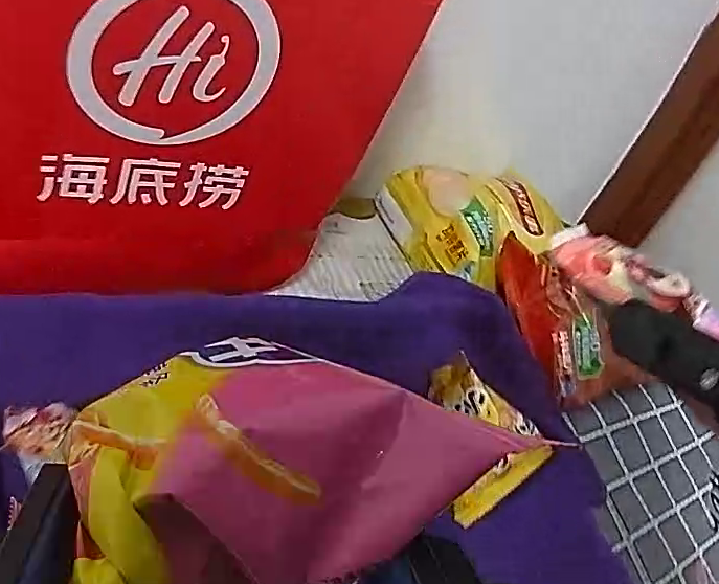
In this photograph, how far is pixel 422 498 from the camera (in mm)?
84

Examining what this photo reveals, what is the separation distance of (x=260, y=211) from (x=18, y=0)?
6.39 inches

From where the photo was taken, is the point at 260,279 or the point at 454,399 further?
the point at 260,279

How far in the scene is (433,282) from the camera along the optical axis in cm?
42.0

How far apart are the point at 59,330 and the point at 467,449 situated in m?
0.239

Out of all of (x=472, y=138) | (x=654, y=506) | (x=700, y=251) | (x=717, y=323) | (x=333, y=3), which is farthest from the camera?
(x=700, y=251)

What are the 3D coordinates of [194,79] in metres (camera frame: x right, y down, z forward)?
(-0.063, -0.085, 0.240)

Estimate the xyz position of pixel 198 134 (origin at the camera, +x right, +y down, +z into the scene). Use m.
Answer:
(-0.067, -0.068, 0.263)

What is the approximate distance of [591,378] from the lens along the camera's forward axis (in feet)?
1.416

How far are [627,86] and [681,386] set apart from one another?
51.8 cm

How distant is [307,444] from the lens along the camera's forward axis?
85 mm

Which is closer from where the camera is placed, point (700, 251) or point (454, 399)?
point (454, 399)

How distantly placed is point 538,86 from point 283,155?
13.08 inches

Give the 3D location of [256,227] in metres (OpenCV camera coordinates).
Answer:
(-0.052, -0.033, 0.326)

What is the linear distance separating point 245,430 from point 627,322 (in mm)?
138

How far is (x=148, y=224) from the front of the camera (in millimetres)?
293

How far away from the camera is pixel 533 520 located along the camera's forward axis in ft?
1.141

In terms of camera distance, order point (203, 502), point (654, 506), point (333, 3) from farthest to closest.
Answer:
point (654, 506), point (333, 3), point (203, 502)

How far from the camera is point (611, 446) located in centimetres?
43.8

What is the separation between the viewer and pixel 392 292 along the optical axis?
425 mm

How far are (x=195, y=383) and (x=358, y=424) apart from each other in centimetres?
2.6

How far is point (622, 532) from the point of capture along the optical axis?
1.259 feet

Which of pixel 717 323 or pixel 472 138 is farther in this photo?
pixel 472 138
